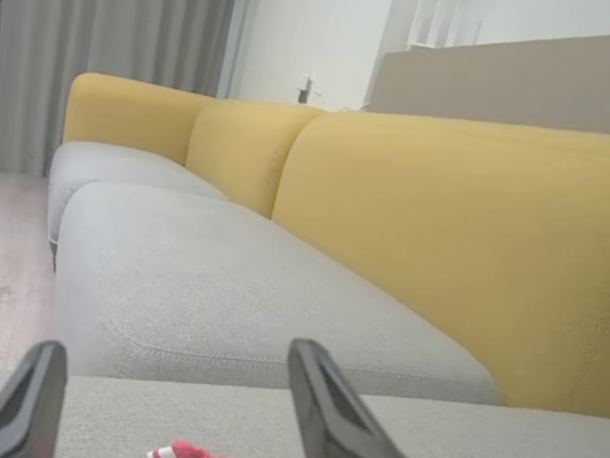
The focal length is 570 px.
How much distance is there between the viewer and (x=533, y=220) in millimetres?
897

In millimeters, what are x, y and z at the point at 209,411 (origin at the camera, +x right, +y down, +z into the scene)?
(-67, 132, 395)

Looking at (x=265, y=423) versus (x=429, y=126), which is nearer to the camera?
(x=265, y=423)

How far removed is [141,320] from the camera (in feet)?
2.062

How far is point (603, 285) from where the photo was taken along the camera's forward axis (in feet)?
2.594

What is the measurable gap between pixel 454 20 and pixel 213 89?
194.6 centimetres

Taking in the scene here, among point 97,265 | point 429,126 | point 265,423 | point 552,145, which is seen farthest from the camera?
point 429,126

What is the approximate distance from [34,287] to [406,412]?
131.9 centimetres

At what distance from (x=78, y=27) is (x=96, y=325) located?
3125 millimetres

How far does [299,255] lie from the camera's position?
1104 mm

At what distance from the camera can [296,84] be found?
2.558 metres

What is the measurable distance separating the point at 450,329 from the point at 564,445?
447 millimetres

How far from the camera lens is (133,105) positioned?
8.820ft

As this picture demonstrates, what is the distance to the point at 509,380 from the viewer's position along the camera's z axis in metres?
0.851

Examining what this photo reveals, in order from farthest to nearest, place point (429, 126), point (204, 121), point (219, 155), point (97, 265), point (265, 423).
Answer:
1. point (204, 121)
2. point (219, 155)
3. point (429, 126)
4. point (97, 265)
5. point (265, 423)

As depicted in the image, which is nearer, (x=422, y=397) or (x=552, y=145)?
(x=422, y=397)

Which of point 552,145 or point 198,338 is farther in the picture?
point 552,145

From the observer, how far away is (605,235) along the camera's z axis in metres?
0.804

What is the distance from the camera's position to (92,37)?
10.891ft

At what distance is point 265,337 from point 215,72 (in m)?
3.241

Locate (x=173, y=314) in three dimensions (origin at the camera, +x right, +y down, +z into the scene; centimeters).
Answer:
(-15.3, 9.9, 64.8)

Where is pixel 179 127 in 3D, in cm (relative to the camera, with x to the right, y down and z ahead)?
(-60.3, -49.1, 274.7)

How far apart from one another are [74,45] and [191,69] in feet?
2.379
